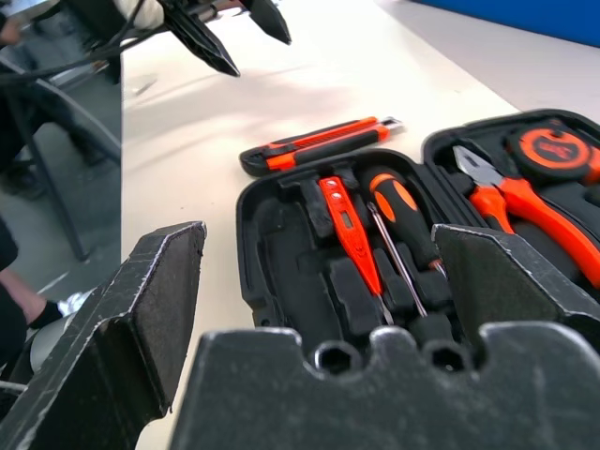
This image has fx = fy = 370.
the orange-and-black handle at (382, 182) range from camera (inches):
10.8
